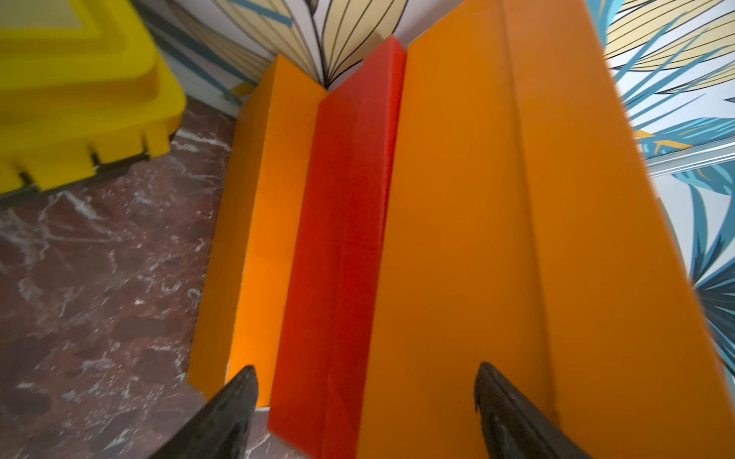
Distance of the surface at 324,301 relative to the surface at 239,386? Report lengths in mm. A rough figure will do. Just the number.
129
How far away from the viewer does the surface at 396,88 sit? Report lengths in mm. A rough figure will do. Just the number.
228
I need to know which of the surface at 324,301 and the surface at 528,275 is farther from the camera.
surface at 324,301
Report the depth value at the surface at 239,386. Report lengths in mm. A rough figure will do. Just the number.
81
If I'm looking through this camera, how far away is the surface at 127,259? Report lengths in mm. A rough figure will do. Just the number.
256
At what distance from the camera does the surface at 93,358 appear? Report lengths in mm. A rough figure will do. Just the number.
228
